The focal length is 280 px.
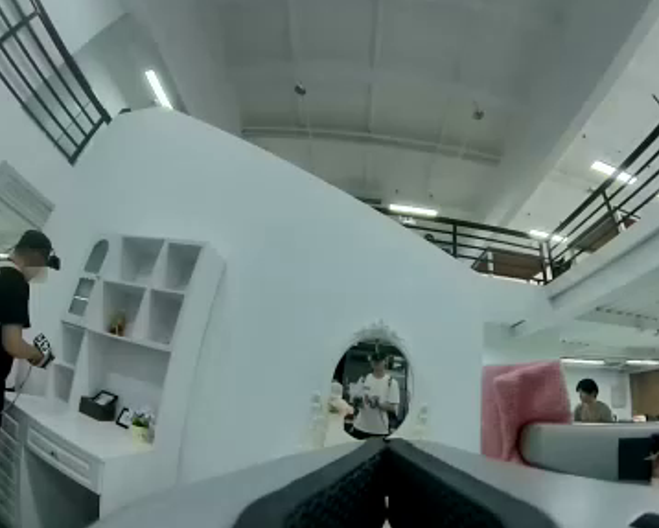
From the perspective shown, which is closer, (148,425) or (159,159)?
(148,425)

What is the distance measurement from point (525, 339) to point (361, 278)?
4.354m

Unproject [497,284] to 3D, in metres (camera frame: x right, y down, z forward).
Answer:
(2.466, 0.253, 3.611)

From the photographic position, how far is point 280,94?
17.716 feet

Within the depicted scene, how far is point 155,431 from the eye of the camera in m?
1.188

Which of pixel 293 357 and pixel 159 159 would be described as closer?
pixel 293 357

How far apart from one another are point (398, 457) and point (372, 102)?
238.76 inches

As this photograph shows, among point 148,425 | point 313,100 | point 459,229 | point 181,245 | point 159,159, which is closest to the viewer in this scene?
point 148,425

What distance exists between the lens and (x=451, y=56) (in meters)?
3.905

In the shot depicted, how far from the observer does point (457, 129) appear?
16.855 ft

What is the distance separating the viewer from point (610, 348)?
4.177 m

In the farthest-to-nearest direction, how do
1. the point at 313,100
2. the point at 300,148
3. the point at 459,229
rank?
the point at 300,148, the point at 313,100, the point at 459,229

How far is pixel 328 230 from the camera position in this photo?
6.425 ft

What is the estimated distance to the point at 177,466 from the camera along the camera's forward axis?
1305 millimetres

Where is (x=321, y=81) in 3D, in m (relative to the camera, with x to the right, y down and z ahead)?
(-0.258, -3.495, 5.000)

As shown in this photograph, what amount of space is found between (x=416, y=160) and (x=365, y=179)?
4.318 feet

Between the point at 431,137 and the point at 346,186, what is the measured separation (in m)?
2.352

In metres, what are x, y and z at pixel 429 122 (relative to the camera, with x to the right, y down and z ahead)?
(1.927, -2.947, 5.190)

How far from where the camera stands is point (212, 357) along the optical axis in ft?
5.230

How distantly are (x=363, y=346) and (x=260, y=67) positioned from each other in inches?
222.13

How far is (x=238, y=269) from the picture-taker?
6.098ft

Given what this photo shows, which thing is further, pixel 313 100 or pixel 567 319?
pixel 313 100

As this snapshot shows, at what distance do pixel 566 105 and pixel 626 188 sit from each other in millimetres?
1645
